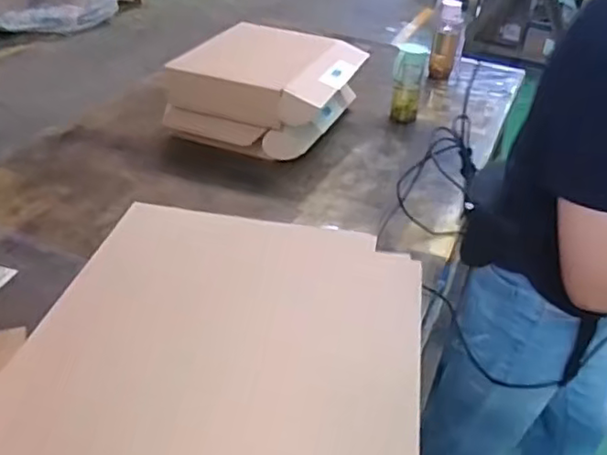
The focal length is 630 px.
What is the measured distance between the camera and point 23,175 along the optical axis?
118.5 centimetres

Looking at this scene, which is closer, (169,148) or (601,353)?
(601,353)

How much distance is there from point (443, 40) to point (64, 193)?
1.05 meters

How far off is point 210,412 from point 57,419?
16.0 cm

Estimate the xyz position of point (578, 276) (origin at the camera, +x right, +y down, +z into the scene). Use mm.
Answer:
(319, 57, 710)

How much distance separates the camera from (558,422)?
111.1cm

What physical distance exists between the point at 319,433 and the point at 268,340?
0.12m

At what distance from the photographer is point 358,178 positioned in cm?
121.7

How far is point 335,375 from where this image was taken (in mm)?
739

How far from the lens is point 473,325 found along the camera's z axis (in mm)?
948

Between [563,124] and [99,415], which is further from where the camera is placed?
[563,124]

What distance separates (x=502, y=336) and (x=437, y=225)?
274 mm

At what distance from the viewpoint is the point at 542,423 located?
3.698 feet

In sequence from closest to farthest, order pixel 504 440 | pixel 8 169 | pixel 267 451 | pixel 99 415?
pixel 99 415, pixel 267 451, pixel 504 440, pixel 8 169

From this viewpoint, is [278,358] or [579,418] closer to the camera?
[278,358]

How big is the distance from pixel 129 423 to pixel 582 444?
2.917 feet

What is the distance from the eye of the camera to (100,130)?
4.401 ft

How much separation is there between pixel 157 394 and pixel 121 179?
565mm

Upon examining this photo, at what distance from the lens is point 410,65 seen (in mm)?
1445

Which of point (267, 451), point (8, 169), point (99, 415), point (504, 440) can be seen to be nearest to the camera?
point (99, 415)

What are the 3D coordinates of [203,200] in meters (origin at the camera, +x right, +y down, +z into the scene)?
(-0.185, -0.050, 1.190)

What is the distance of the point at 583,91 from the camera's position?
0.72 meters

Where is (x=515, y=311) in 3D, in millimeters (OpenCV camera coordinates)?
(305, 121, 884)
